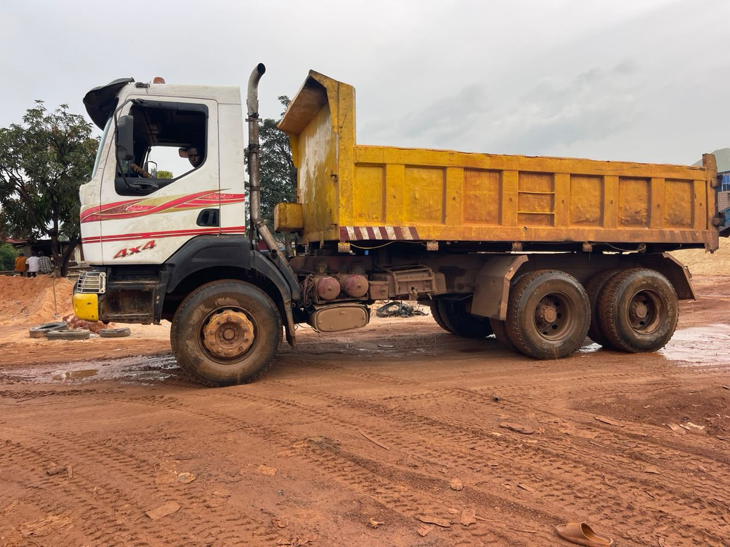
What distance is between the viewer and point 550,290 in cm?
614

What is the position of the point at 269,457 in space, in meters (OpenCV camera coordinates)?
(-0.67, 1.29, 3.24)

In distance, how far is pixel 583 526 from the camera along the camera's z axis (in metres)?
2.40

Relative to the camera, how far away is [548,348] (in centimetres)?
611

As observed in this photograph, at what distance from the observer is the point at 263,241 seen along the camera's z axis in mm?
5512

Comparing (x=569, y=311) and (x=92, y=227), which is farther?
(x=569, y=311)

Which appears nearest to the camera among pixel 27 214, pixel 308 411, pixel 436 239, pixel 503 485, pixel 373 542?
pixel 373 542

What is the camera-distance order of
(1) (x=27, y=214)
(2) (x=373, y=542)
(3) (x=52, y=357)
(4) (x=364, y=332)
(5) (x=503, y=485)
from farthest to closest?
1. (1) (x=27, y=214)
2. (4) (x=364, y=332)
3. (3) (x=52, y=357)
4. (5) (x=503, y=485)
5. (2) (x=373, y=542)

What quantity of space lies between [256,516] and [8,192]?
16367mm

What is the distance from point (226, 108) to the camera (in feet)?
16.4

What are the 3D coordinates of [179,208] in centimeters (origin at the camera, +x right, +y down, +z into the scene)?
(-194, -68, 486)

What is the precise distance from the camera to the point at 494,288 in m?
6.11

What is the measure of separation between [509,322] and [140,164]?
16.2ft

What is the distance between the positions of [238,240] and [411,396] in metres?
2.44

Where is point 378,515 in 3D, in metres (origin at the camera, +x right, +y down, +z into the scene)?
(0.08, 1.33, 2.56)

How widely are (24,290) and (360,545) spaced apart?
15690 mm

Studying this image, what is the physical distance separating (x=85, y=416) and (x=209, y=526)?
7.84ft

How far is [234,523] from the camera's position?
247 centimetres

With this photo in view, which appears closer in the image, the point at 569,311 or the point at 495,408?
the point at 495,408

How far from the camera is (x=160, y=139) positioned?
214 inches

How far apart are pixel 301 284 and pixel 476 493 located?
358 cm

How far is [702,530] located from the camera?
2453mm

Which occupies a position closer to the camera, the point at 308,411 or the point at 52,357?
the point at 308,411
